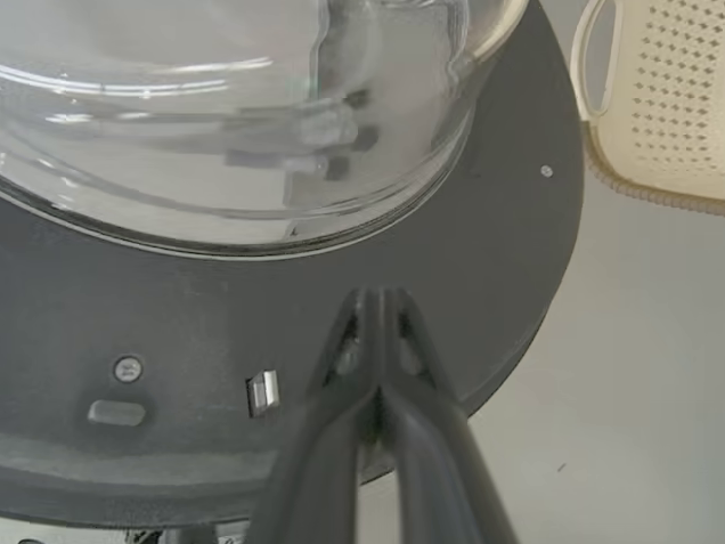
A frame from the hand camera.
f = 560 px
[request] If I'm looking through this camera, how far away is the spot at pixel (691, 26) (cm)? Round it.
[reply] About 39 cm.
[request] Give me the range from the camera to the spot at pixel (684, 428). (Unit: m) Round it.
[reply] About 0.50 m.
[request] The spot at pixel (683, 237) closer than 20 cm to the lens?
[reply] No.
